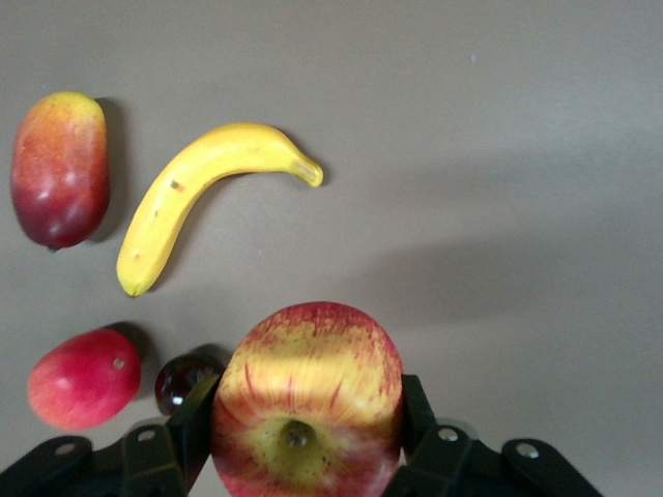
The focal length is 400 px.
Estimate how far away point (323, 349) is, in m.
0.13
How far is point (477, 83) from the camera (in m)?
0.32
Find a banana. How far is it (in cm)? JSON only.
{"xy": [238, 147], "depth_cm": 29.7}
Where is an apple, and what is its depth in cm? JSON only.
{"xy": [307, 409], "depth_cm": 12.1}
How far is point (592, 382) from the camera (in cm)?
34.6
